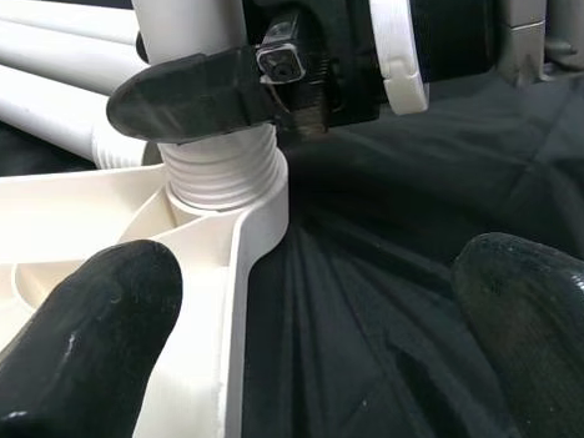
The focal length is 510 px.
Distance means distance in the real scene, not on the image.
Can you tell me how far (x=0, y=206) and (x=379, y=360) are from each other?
0.544 feet

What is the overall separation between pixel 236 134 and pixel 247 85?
0.03m

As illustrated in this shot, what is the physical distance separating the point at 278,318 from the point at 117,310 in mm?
114

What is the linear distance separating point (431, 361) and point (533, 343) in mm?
95

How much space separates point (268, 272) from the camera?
19.7 cm

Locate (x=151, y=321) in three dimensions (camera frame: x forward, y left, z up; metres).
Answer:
(0.080, 0.023, -0.016)

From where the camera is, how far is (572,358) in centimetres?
6.6

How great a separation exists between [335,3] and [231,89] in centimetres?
3.8

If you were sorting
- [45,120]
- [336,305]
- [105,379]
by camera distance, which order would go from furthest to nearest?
[45,120] > [336,305] > [105,379]

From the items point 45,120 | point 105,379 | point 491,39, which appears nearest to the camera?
point 105,379

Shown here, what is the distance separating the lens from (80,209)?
213 millimetres

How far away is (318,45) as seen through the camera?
0.15 m

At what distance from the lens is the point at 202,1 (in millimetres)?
154

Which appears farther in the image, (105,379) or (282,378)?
(282,378)

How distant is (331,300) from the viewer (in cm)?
18.6

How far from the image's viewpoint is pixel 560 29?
5.49 inches

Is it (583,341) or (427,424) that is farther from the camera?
(427,424)

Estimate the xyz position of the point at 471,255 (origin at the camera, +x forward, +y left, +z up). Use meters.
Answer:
(0.093, -0.032, -0.007)

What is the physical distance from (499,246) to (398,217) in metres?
0.13

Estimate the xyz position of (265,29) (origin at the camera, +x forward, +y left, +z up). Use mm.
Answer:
(168, 9, 62)

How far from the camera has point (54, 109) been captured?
0.25 m

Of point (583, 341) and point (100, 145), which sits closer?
point (583, 341)

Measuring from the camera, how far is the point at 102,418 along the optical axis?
0.06 meters
